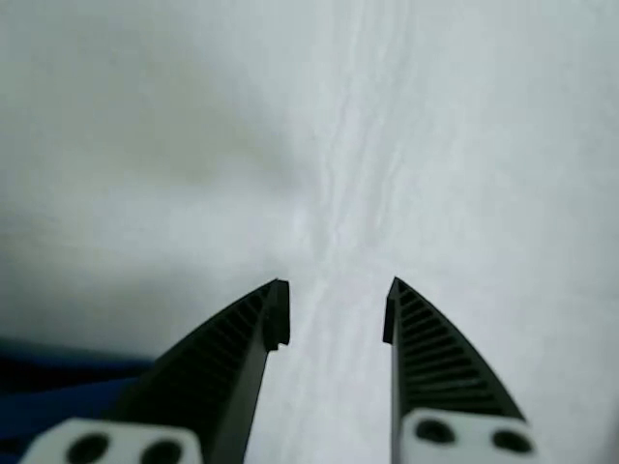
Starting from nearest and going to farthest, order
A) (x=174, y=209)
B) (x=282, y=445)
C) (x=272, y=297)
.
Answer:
1. (x=272, y=297)
2. (x=174, y=209)
3. (x=282, y=445)

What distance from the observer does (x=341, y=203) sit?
0.16 meters

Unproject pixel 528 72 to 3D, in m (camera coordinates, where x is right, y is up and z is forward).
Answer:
(0.070, 0.051, 0.141)

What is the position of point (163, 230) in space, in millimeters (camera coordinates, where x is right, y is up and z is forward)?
(-54, 0, 162)

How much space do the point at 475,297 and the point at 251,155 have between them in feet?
0.33

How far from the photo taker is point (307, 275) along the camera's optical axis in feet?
0.55

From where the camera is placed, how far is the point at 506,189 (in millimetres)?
155

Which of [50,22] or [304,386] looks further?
[304,386]

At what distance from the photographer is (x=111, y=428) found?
74 mm

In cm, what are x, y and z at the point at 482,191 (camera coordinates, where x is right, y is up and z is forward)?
(6.1, 1.4, 15.6)

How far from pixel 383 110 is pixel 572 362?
0.434ft

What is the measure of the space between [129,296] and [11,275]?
0.149ft

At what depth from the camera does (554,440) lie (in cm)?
19.8

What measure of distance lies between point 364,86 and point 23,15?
0.11 meters

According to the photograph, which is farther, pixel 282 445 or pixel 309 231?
pixel 282 445

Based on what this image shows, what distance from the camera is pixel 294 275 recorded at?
6.63 inches

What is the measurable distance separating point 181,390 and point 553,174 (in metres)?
0.14

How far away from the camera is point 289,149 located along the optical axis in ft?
0.49

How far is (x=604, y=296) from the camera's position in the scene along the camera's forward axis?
17.1 centimetres

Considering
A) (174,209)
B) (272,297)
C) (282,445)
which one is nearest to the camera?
(272,297)

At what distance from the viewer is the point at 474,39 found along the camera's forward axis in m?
0.14

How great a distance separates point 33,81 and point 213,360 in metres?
0.11

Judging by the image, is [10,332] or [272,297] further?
[10,332]
